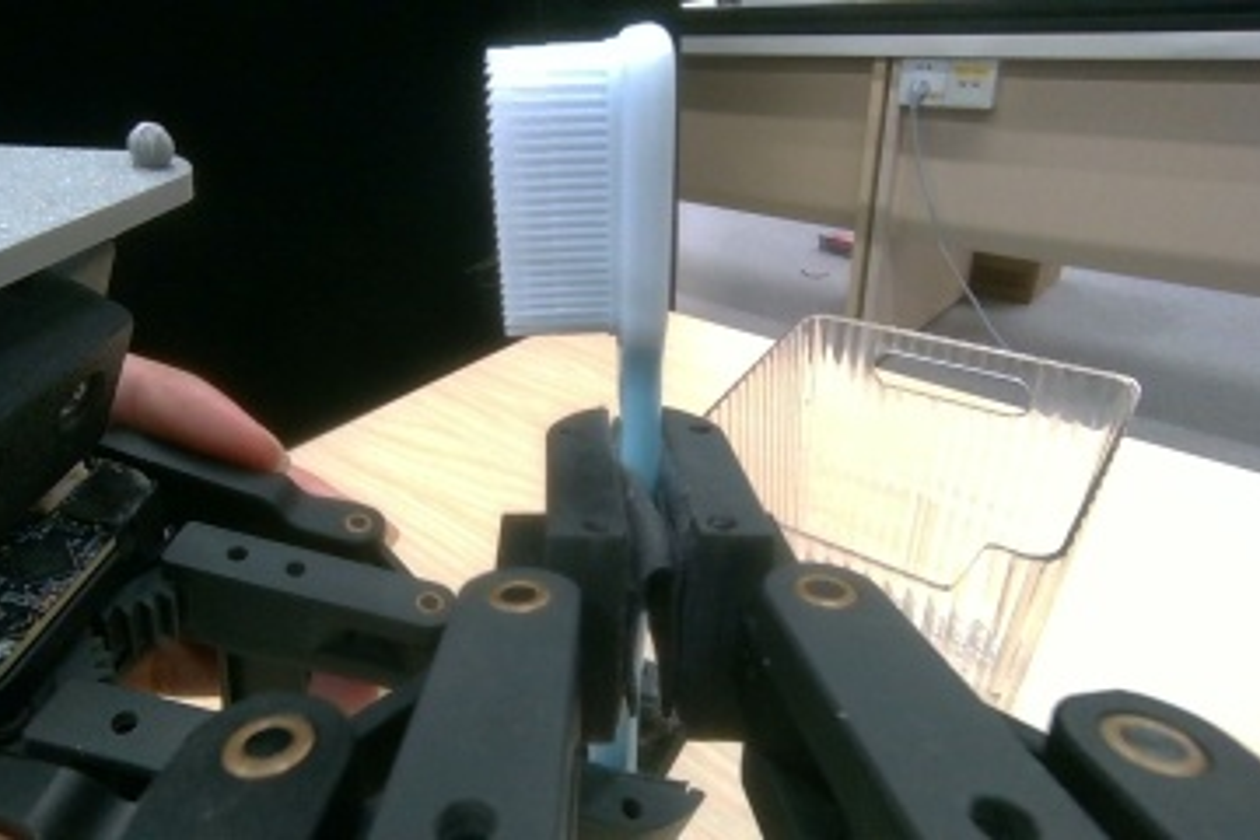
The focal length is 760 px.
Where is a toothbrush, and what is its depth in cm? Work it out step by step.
Pixel: (582, 99)
Endpoints: (502, 260), (670, 260)
Apparent span = 670 - 502 = 168 px
Actual span ~ 1.9 cm
Depth = focal length * actual span / apparent span = 760 * 1.9 / 168 = 8.6 cm
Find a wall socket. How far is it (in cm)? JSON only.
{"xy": [960, 78], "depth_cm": 139.2}
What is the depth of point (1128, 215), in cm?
133.6
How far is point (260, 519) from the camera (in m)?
0.140
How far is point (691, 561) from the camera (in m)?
0.076
